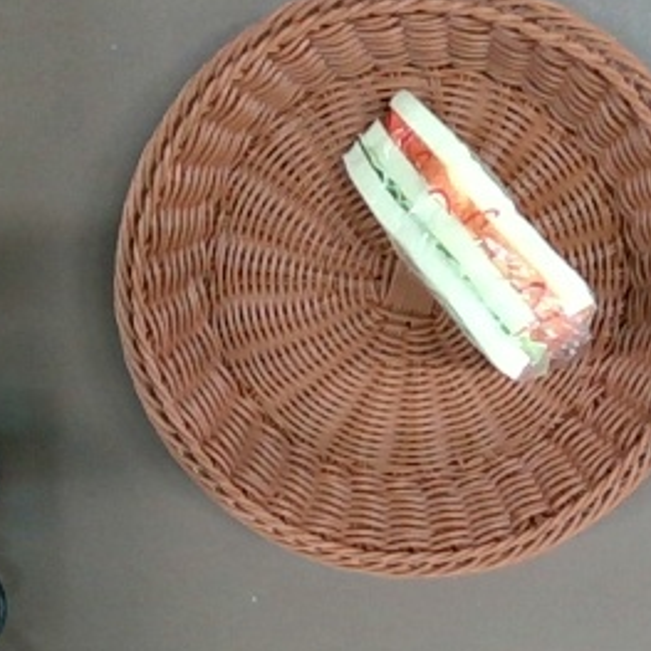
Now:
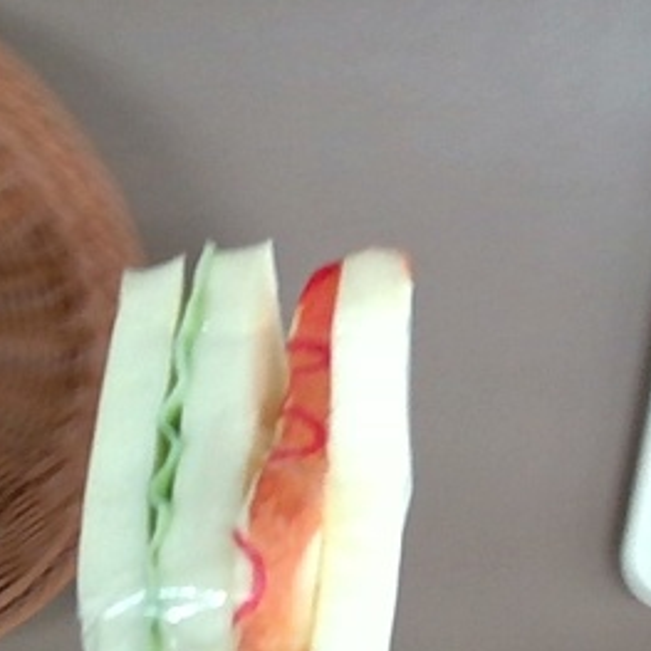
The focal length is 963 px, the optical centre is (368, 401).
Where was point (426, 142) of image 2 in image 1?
out of view
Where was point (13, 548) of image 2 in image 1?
[578, 466]
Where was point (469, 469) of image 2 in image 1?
out of view
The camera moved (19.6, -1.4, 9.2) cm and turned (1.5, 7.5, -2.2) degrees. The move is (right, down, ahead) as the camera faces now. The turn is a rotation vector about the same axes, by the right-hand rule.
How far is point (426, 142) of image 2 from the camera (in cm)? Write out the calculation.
In image 1: out of view, so can't triangulate
Estimated depth ~ 42.8 cm
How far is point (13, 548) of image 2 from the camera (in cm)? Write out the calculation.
In image 1: (578, 466)
Lens distortion: small
Corrected for the turn = (578, 466) rotated by (-1.5, -7.5, 2.2) degrees = (446, 495)
Parallax in x = 446 - 13 = 433 px
Pixels from centre = 446 - 368 = 78 px
Depth = (focal length * move right - pixels from centre * move ahead) / parallax = (963 * 19.6 - 78 * 9.2) / 433 = (18874.8 - 717.6) / 433 = 18157.2 / 433 = 41.9 cm
